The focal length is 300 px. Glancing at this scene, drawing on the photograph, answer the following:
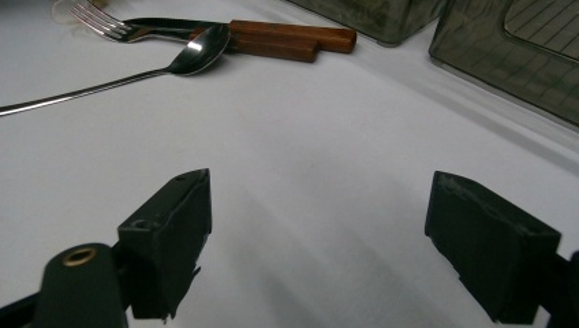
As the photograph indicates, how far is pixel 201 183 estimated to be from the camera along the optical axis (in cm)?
8.1

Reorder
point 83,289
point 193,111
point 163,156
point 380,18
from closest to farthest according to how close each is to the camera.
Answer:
point 83,289
point 163,156
point 193,111
point 380,18

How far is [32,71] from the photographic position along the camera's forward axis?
0.221m

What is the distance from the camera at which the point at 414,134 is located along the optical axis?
6.23 inches

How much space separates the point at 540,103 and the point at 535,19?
4.4 centimetres

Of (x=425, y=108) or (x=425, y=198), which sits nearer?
(x=425, y=198)

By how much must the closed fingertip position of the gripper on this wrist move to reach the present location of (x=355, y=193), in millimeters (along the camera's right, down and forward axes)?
(22, 7, 26)

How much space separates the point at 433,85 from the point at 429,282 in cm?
12.2

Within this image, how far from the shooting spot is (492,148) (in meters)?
0.150

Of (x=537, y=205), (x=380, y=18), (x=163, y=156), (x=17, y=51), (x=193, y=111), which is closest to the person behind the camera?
(x=537, y=205)

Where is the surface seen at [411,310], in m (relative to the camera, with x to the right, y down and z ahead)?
(0.044, 0.053, 0.106)

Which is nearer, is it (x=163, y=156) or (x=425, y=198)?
(x=425, y=198)

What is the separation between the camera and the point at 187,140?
0.167m

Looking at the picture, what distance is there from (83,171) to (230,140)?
7.9 cm

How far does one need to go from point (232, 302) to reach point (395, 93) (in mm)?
144

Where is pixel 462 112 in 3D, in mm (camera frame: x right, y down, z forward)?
(97, -29, 166)

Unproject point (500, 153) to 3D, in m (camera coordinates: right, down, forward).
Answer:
(0.106, -0.005, 0.147)

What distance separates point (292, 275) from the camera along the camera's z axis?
11.7cm

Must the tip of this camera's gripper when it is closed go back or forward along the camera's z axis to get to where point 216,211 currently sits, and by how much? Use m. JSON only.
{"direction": "forward", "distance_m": 0.025}

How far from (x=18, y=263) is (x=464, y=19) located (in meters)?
0.253

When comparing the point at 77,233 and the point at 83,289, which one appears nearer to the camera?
the point at 83,289

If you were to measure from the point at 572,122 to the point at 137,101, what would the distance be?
249 millimetres

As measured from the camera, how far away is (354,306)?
109 mm

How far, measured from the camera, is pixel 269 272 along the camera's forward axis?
0.118 m

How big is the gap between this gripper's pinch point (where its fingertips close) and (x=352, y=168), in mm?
41

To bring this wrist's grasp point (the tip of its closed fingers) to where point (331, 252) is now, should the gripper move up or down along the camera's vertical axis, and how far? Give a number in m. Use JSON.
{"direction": "down", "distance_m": 0.030}

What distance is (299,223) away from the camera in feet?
0.428
